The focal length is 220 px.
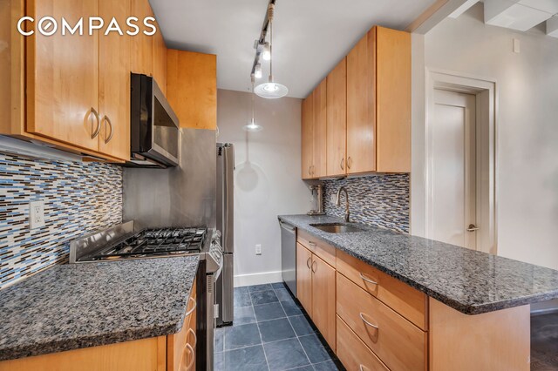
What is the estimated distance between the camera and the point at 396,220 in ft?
5.83

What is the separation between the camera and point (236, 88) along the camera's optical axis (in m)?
2.76

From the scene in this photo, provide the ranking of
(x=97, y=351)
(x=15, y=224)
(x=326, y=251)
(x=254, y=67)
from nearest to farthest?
(x=97, y=351) < (x=15, y=224) < (x=326, y=251) < (x=254, y=67)

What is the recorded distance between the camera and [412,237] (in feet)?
5.22

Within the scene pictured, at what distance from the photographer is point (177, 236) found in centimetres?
160

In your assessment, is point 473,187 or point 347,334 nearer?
point 347,334

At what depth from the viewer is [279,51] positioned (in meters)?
2.00

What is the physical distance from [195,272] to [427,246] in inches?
52.7

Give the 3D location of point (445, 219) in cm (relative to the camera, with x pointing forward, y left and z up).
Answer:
(188, -141, -28)

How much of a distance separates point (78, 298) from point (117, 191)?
114 cm

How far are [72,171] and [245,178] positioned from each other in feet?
6.00

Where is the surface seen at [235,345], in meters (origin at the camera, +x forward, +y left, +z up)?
(1.78, 0.34, -1.27)

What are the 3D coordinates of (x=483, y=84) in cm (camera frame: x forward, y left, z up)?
(185, -169, 84)

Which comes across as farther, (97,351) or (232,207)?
(232,207)

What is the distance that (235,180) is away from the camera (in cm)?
286

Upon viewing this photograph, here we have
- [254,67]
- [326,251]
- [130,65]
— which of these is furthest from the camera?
[254,67]

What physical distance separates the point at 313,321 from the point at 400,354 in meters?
1.10

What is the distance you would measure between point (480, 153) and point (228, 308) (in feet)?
8.50

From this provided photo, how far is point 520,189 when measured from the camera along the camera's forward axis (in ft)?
6.27

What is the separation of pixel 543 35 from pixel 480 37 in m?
0.76

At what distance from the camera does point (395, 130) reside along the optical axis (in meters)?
1.63

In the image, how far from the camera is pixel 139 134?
114 centimetres

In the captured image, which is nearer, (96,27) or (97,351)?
(97,351)
